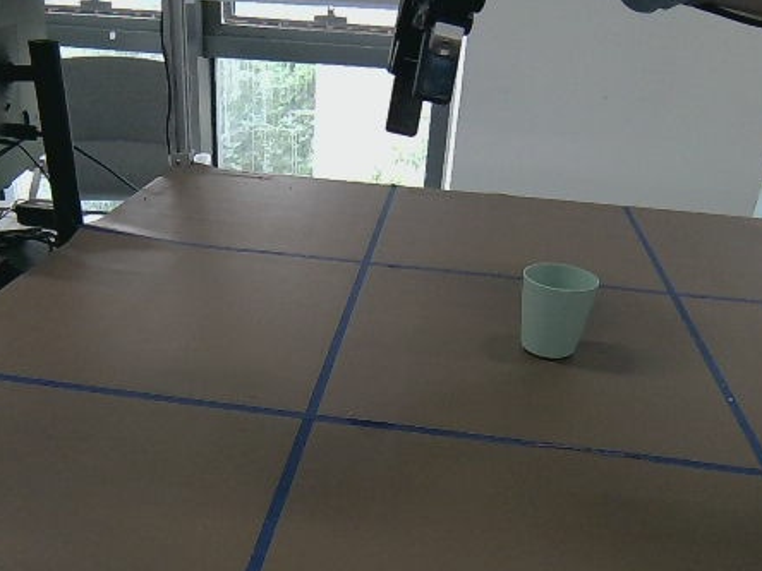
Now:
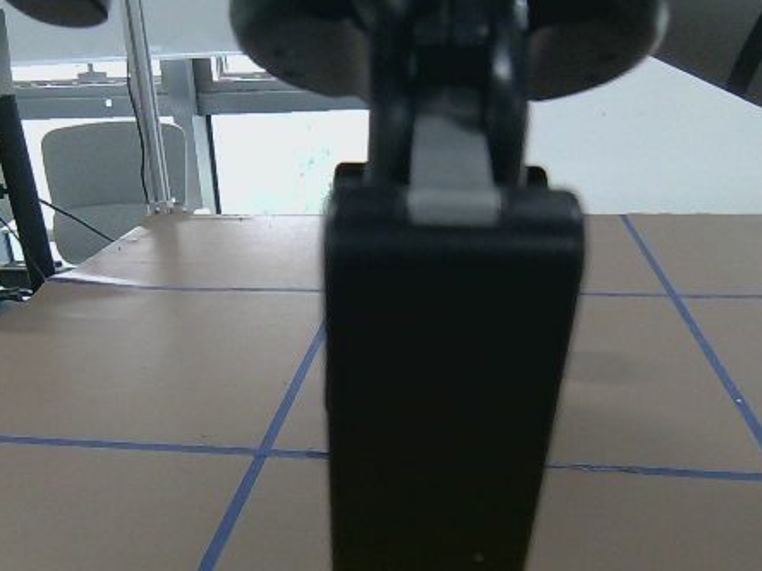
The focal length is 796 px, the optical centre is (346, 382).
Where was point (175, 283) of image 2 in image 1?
[205, 241]
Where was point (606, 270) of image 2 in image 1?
[611, 262]
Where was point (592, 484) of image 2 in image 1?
[603, 467]
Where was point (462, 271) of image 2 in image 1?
moved
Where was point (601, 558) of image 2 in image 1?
[612, 532]
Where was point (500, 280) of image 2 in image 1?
moved
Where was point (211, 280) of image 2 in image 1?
[240, 241]
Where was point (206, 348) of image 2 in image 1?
[244, 310]
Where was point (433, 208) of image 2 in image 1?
moved
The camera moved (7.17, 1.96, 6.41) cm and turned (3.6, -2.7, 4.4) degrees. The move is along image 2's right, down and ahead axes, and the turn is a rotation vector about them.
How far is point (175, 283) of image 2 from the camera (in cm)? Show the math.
In image 1: (205, 241)
Lens distortion: small
Corrected for the turn = (205, 241) rotated by (-3.6, 2.7, -4.4) degrees = (236, 302)
Shift in x = 236 - 175 = 61 px
Pixels from centre = 236 - 346 = -110 px
Depth = (focal length · move right - pixels from centre · move ahead) / shift = (796 · 7.17 - (-110) · 6.41) / 61 = (5707.32 - (-705.1)) / 61 = 6412.42 / 61 = 105.1 cm
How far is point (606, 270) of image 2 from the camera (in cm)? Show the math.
In image 1: (611, 262)
Lens distortion: small
Corrected for the turn = (611, 262) rotated by (-3.6, 2.7, -4.4) degrees = (643, 290)
Shift in x = 643 - 606 = 37 px
Pixels from centre = 643 - 346 = 297 px
Depth = (focal length · move right - pixels from centre · move ahead) / shift = (796 · 7.17 - 297 · 6.41) / 37 = (5707.32 - 1903.77) / 37 = 3803.55 / 37 = 102.8 cm
